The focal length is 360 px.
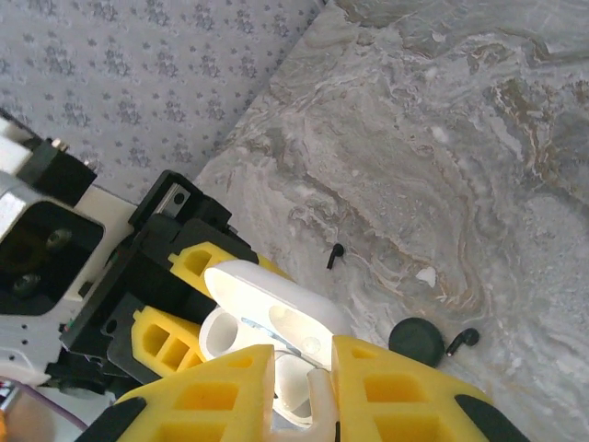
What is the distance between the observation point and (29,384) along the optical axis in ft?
1.35

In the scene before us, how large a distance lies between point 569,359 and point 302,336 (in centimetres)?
26.2

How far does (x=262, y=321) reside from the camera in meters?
0.12

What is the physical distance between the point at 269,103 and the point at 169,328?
61.9 cm

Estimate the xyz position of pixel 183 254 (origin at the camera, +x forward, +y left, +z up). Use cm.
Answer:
(15.1, 4.7, -1.4)

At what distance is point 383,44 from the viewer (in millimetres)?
574

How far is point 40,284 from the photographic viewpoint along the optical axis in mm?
131

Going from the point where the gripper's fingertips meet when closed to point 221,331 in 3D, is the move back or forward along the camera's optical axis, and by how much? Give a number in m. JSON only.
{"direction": "forward", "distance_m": 0.041}

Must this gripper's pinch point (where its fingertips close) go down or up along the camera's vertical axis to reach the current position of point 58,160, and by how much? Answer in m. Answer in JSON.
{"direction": "up", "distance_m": 0.057}

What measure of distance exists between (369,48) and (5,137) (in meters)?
0.58

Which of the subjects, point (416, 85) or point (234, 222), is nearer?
point (416, 85)

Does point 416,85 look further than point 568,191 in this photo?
Yes

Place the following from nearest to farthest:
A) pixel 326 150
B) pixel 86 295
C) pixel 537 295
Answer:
pixel 86 295, pixel 537 295, pixel 326 150

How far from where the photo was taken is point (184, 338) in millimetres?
140

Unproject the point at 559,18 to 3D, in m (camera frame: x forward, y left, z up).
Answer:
(0.404, -0.298, 0.229)

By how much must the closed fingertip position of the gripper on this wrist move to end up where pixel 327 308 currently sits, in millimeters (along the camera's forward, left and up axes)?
(15, -8, 9)

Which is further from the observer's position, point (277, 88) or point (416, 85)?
point (277, 88)

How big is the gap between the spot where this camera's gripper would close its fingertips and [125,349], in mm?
88

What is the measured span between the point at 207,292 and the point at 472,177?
331 mm

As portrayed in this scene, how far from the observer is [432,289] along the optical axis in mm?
349

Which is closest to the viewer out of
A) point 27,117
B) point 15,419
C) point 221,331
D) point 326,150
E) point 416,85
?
point 221,331

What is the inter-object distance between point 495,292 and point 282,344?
10.59 inches

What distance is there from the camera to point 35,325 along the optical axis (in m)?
0.43

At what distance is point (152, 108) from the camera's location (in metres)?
0.68

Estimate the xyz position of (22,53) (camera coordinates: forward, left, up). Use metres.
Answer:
(0.545, 0.419, 0.255)

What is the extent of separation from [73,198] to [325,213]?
0.36 meters

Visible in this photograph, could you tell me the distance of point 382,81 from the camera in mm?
534
